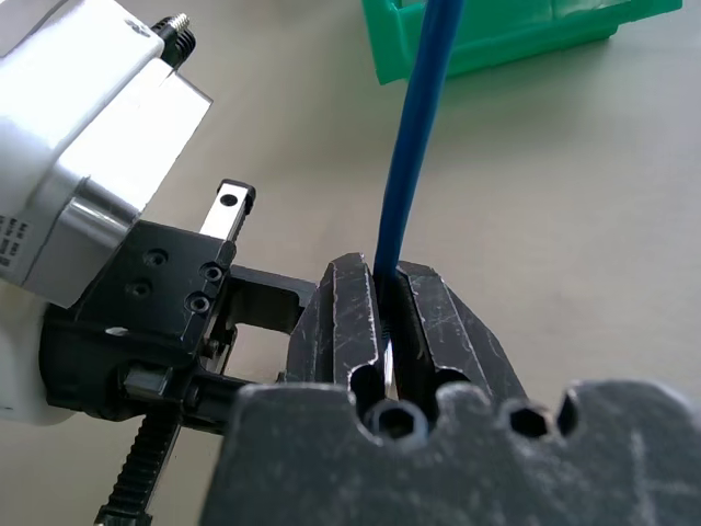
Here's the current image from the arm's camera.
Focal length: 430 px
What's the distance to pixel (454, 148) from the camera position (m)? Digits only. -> 0.189
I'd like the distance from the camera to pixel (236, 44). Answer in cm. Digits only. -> 29.9
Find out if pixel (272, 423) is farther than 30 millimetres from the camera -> Yes.
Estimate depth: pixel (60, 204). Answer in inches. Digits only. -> 2.4
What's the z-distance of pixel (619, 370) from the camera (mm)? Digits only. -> 126
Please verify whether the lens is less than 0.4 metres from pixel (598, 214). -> Yes.
